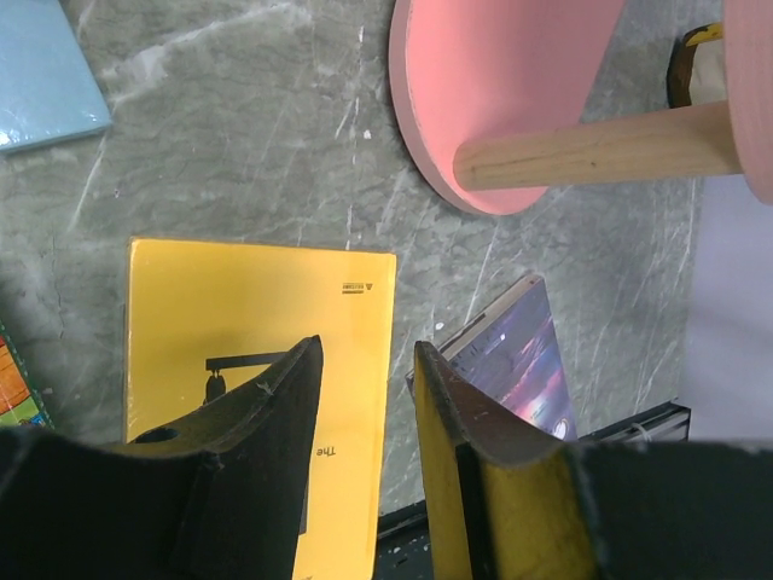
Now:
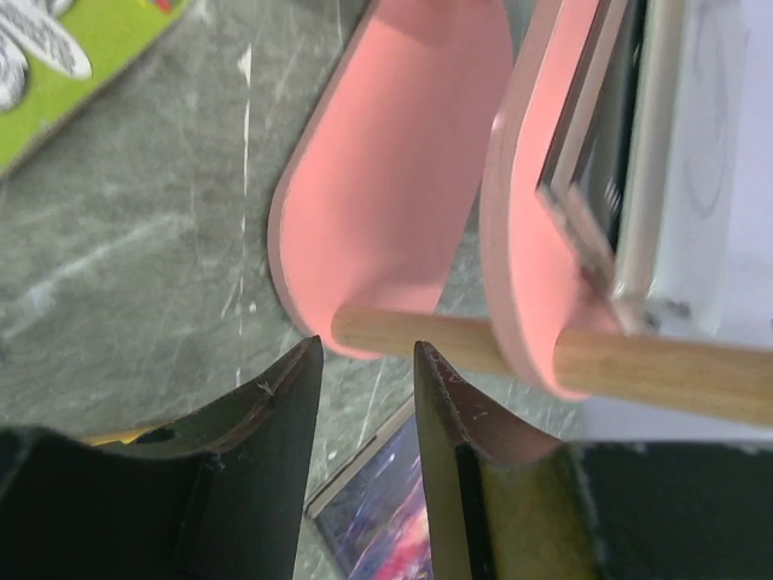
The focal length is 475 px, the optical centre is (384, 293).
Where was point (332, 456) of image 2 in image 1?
[439, 326]
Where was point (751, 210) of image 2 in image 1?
out of view
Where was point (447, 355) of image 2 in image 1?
[618, 158]
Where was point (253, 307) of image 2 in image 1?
[367, 134]
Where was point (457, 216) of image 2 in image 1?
[584, 73]
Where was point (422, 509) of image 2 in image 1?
[528, 403]
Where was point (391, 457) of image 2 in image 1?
[502, 336]
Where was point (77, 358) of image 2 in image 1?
[188, 146]
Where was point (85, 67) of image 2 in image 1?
out of view
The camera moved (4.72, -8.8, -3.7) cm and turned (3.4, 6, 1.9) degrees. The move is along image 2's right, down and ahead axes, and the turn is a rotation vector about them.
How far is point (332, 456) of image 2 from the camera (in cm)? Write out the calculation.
Match in image 1: (439, 326)
Lens distortion: small
With the camera's turn undone = (439, 326) rotated by (-3.4, -6, -1.9) degrees = (391, 353)
Parallax in y = 353 − 456 = -103 px
Pixels from centre = 353 − 293 = 60 px
Depth = (focal length × move down − pixels from centre × move ahead) / parallax = (475 × (-8.8) − 60 × (-3.7)) / (-103) = (-4180 − (-222)) / (-103) = -3958 / (-103) = 38.4 cm
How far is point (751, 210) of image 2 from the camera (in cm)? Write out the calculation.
Match in image 1: out of view, so can't triangulate
Depth by eye ≈ 63.6 cm
